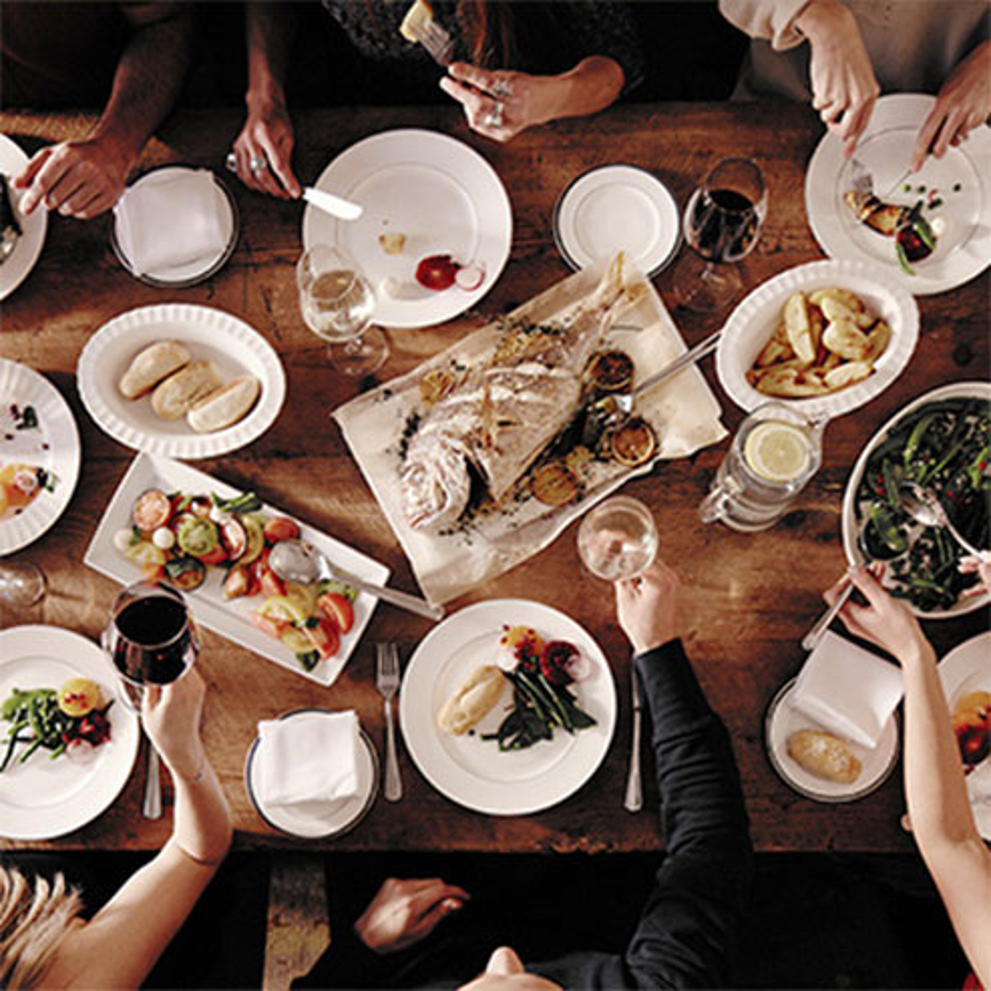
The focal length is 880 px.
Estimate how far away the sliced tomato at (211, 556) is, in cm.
204.9
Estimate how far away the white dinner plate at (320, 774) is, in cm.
193.1
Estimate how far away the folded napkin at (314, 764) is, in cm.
192.7
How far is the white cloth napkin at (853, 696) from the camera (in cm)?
196.4
